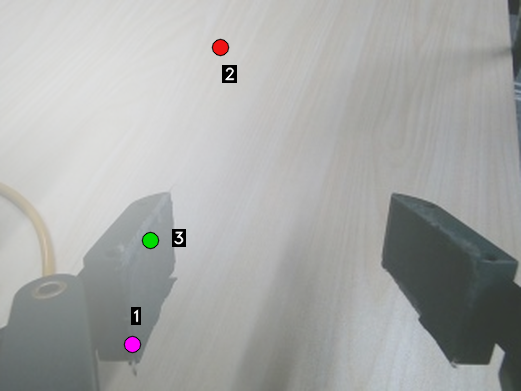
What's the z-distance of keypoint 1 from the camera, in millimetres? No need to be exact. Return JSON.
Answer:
{"estimate_mm": 73}
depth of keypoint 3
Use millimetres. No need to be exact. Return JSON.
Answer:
{"estimate_mm": 82}
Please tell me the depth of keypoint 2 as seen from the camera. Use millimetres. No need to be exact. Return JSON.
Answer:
{"estimate_mm": 266}
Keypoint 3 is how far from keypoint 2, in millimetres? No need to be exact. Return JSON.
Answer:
{"estimate_mm": 220}
